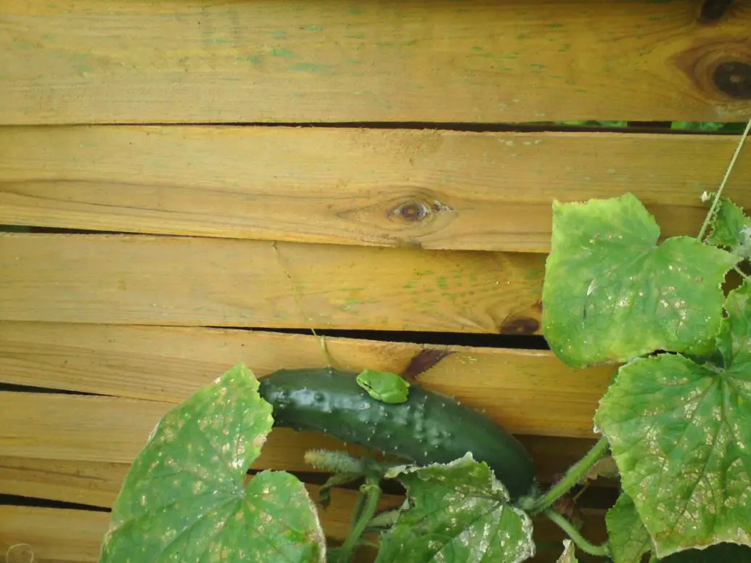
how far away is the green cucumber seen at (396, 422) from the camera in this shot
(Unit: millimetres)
around 702 mm

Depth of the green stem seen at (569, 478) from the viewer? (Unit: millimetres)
around 692 mm

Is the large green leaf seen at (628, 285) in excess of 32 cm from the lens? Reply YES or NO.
YES

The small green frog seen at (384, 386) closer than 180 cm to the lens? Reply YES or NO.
YES

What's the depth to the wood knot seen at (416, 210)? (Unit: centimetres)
around 67.9 cm

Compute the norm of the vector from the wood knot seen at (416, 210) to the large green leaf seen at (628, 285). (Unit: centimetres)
around 14.8 cm

